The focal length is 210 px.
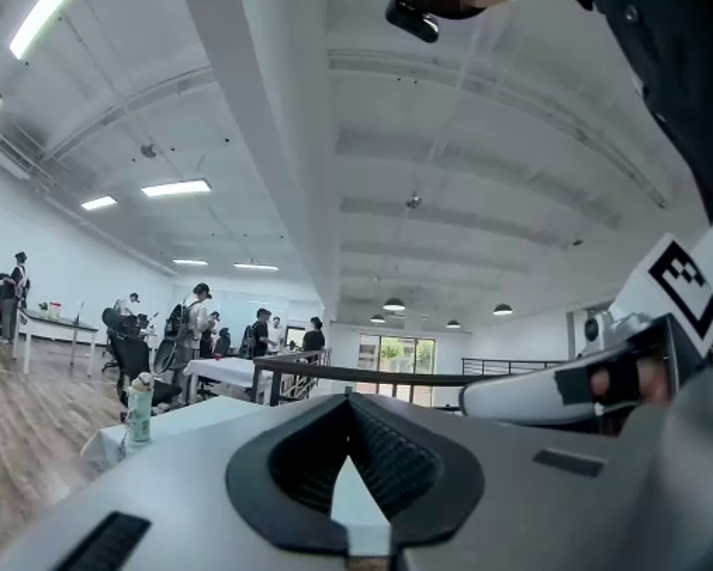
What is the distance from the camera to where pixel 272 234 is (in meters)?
4.801

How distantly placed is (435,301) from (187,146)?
6.958m

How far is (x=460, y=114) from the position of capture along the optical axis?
1853 millimetres

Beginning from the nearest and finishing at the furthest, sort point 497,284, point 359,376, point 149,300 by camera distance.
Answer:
point 359,376
point 149,300
point 497,284

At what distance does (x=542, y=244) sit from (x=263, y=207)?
594.8 cm

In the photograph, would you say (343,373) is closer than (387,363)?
Yes

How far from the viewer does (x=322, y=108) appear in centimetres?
160.4

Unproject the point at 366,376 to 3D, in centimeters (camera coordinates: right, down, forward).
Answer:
(6.5, 57.0, 126.3)

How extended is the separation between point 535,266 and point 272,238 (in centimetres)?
700.0

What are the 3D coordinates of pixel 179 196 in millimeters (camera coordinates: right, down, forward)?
(-3468, -1815, 3268)

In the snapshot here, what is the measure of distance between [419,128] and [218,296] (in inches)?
227.97

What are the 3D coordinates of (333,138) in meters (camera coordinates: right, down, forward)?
(-0.250, -1.739, 2.227)

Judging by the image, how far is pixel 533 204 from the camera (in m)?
3.015

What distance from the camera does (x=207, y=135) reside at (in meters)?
2.147

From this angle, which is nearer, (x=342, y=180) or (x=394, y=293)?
(x=342, y=180)

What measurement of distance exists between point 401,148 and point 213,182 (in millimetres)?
3096

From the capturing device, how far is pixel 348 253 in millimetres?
5326

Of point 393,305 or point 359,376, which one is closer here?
point 359,376

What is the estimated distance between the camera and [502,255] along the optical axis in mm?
4773

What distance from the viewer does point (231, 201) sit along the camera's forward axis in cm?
360.2

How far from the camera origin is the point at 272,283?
18.140 feet

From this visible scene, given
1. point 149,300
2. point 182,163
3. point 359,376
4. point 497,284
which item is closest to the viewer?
point 359,376

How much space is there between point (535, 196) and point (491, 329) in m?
4.712
